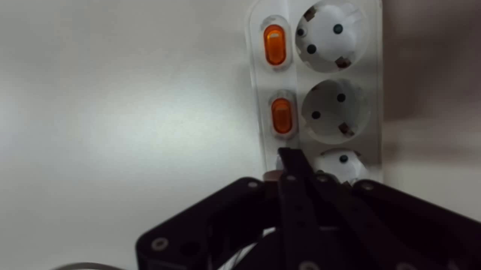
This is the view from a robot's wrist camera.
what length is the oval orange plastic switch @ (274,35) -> ~0.022m
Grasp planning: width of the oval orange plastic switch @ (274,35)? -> ~0.012m
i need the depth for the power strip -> ~0.165m
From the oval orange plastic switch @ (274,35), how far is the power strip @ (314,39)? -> ~0.028m
